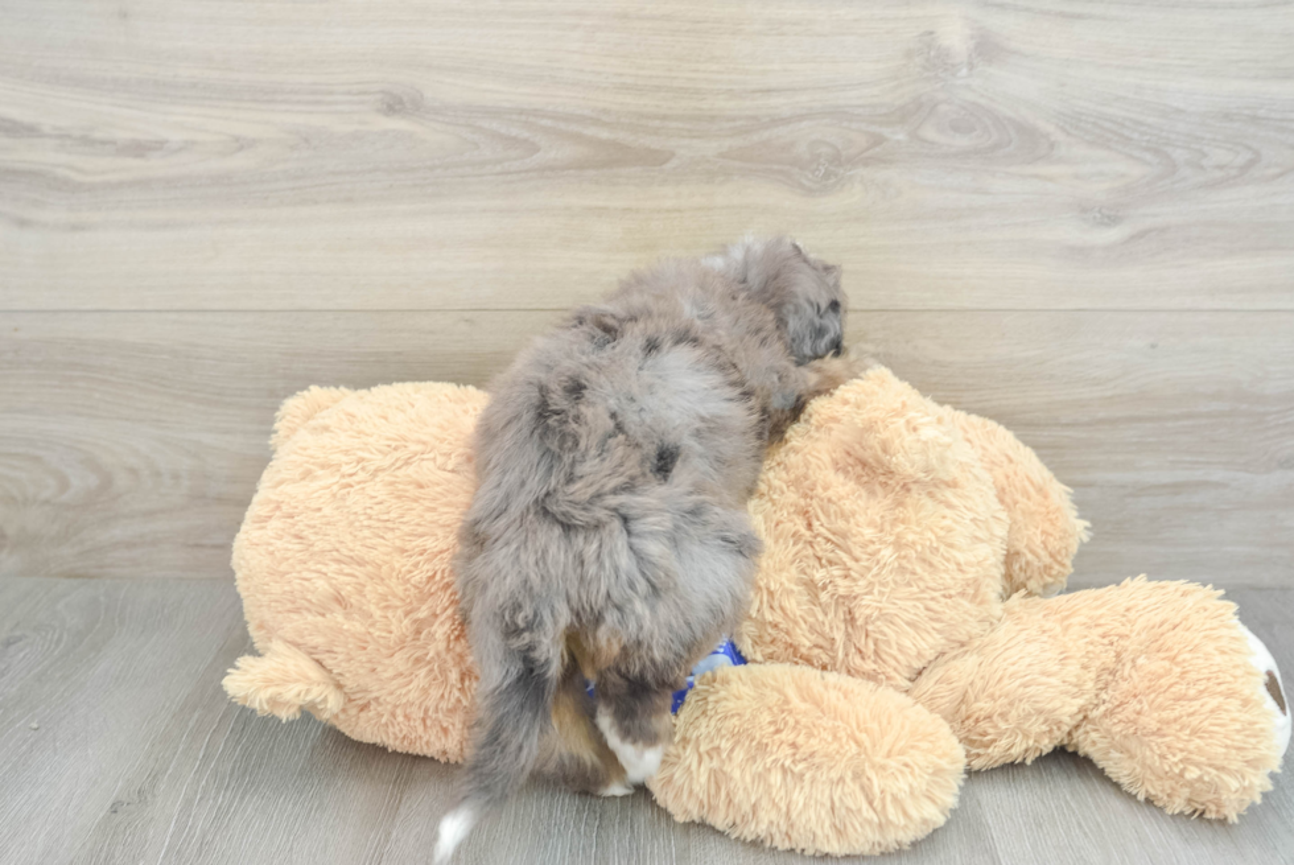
### Give me the range from the camera to the teddy bear near [819, 637].
A: 0.899 m B: 0.598 m
B

